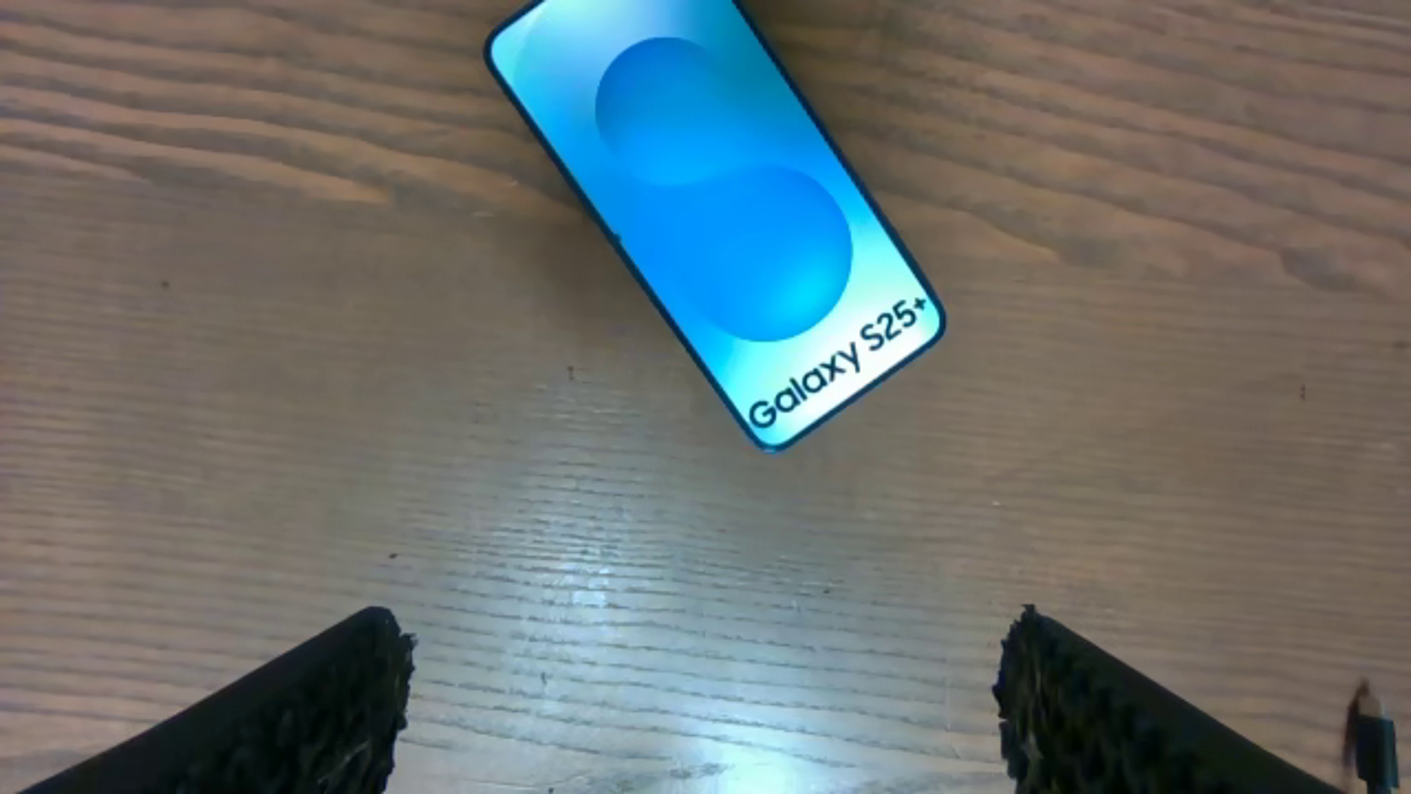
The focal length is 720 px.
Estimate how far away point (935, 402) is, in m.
0.241
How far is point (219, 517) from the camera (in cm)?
22.9
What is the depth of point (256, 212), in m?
0.222
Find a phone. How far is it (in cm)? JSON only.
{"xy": [644, 80], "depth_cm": 21.8}
